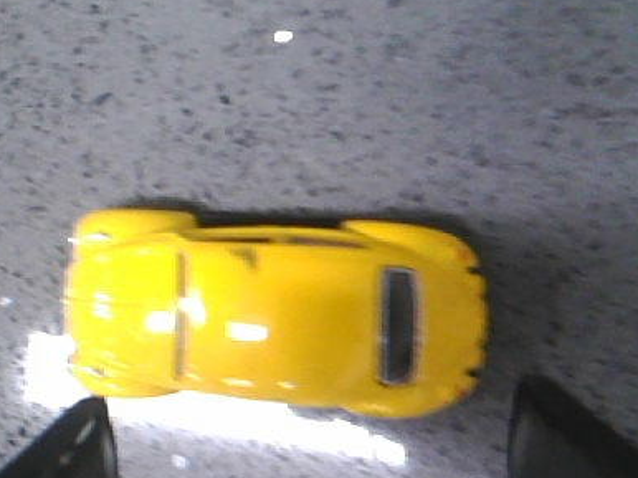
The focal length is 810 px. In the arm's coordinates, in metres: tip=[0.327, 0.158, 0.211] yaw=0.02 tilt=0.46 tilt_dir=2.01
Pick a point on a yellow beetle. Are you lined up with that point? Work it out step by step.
Yellow beetle: at (361, 318)
Spot straight below the gripper: (382, 385)
Offset right in the picture ≈ -0.004 m
Offset up in the picture ≈ 0.015 m
Picture right, in the arm's axes = (cos(yaw), sin(yaw)) = (cos(0.02), sin(0.02)) = (1.000, 0.020)
Picture up, in the arm's axes = (-sin(yaw), cos(yaw)) = (-0.020, 1.000)
Move = offset right * picture right + offset up * picture up = -0.004 * (1.000, 0.020) + 0.015 * (-0.020, 1.000) = (-0.004, 0.015) m
Target = tip + move = (0.327, 0.158) + (-0.004, 0.015) = (0.323, 0.173) m
Distance to move = sqrt((-0.004)^2 + 0.015^2) = 0.016 m
Lined up (within 0.02 m)? 0.016 < 0.02, so yes
